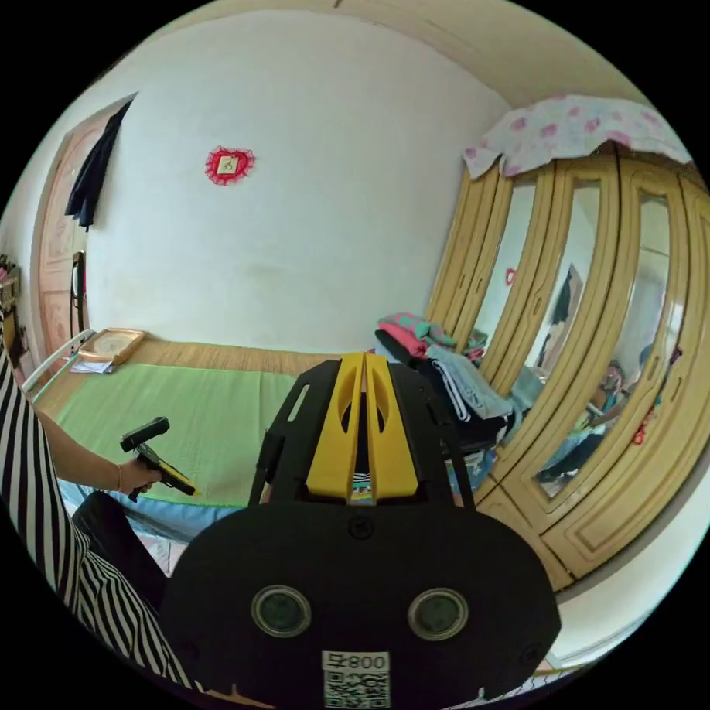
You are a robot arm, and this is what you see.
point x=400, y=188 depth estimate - 1.5m
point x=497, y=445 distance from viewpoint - 1.2m
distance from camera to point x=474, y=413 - 0.9m
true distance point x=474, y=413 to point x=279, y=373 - 1.2m
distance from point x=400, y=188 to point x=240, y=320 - 1.8m
